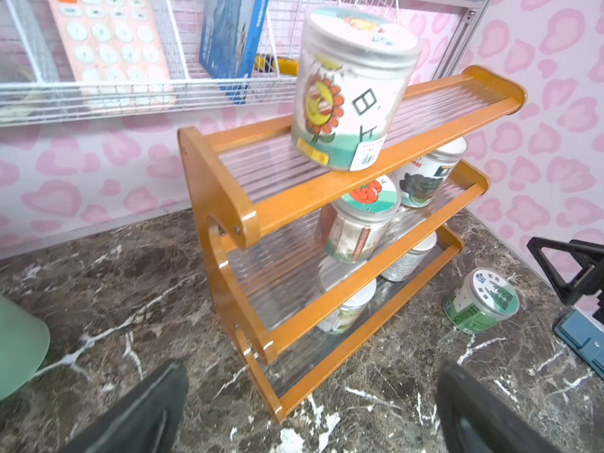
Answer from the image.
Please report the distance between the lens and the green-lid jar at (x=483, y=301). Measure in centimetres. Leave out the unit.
41.4
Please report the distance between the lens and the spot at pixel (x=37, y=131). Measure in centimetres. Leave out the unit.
37.2
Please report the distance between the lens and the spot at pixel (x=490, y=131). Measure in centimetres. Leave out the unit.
67.0
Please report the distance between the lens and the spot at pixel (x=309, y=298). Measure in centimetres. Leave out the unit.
29.3
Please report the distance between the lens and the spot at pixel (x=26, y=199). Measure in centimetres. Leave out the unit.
42.1
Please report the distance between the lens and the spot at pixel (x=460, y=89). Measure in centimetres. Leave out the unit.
38.8
